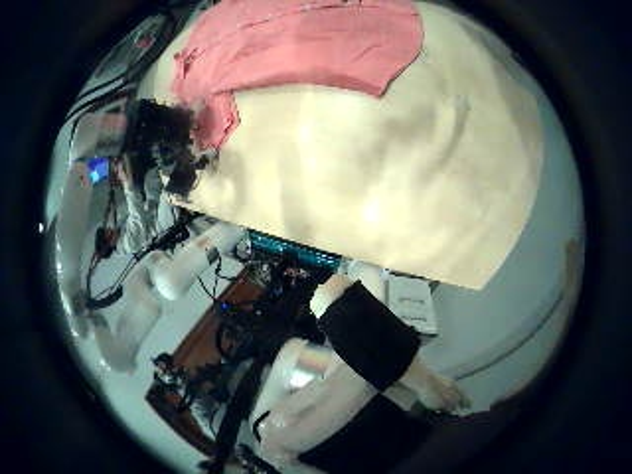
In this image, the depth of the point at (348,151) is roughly 221 millimetres.
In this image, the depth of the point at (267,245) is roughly 495 millimetres.
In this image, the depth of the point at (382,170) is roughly 218 millimetres.
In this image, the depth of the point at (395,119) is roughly 167 millimetres.
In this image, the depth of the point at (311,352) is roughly 189 millimetres.
